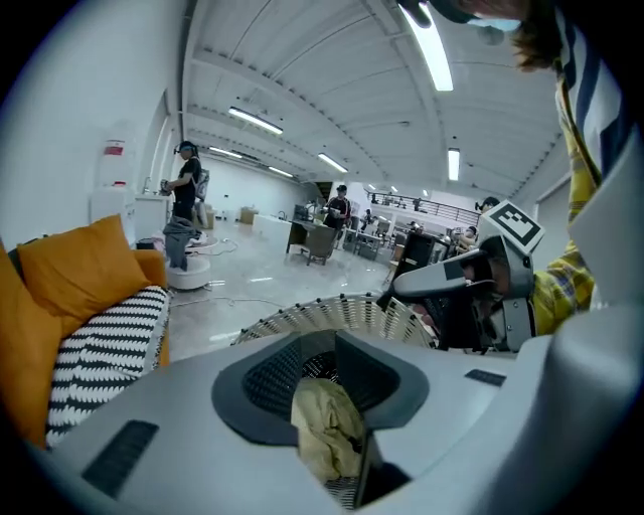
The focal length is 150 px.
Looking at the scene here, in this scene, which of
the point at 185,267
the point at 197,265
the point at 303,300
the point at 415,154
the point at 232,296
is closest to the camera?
the point at 185,267

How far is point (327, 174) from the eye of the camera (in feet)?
16.426

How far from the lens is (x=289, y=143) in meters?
3.718

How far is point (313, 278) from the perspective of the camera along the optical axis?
2.168 meters

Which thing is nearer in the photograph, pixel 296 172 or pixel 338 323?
pixel 338 323

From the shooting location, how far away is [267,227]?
3.886m

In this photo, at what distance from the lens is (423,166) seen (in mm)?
2886

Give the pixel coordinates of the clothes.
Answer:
(324, 427)

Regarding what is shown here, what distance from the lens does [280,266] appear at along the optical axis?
230.3 cm

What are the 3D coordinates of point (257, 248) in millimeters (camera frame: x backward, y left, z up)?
(-2877, 1219, 200)

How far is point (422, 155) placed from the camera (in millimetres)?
2508

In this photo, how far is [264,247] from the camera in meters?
3.056

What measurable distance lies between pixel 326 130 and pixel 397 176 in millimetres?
2577

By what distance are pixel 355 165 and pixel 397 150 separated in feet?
5.273

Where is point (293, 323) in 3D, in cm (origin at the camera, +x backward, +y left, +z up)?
(-25.7, 4.5, -11.6)

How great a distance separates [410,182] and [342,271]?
11.049ft

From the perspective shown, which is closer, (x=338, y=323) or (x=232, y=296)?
(x=338, y=323)

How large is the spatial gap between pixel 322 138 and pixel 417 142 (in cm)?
215.2
